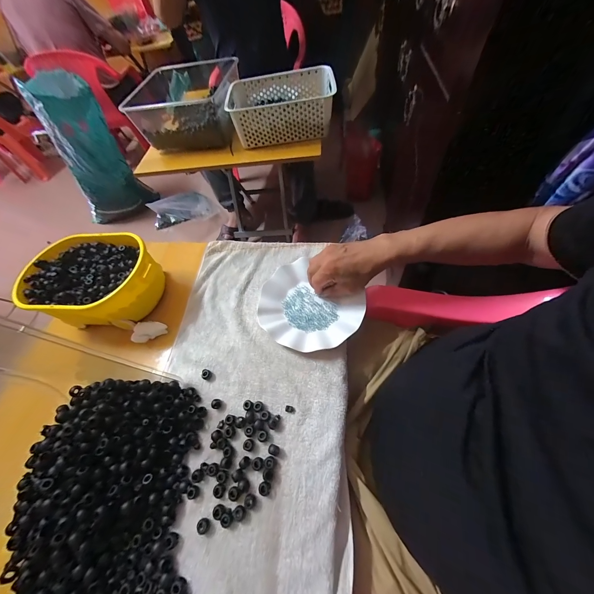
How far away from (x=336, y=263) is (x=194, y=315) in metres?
0.290

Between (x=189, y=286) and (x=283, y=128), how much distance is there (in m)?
0.528

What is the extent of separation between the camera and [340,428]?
1.148 feet

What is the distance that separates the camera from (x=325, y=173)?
3.486ft

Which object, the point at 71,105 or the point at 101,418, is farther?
the point at 71,105

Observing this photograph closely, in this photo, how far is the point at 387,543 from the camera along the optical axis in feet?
1.023

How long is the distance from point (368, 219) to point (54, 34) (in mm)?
1784

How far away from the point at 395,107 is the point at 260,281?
1.355 m

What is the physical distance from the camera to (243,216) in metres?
1.289

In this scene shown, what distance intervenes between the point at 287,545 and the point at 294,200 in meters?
1.106

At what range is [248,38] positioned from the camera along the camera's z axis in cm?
116.7

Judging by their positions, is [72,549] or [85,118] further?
[85,118]

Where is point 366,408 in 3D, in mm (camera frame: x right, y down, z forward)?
(110, 177, 397)

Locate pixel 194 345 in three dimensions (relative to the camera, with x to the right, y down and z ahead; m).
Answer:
(-0.181, 0.085, 0.441)

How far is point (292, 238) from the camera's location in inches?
46.36

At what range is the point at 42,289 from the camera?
1.479ft

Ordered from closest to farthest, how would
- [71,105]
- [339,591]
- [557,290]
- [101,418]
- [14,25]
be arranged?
[339,591] < [101,418] < [557,290] < [71,105] < [14,25]

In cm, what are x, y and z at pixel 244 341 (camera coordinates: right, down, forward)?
(-8.9, 7.6, 42.8)

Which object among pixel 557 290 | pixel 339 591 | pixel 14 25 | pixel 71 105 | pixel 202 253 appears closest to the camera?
pixel 339 591

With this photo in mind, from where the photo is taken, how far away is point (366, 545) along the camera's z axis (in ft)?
1.031

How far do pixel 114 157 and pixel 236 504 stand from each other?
161.3cm

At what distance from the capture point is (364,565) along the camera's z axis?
0.990ft

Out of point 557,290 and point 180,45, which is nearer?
point 557,290
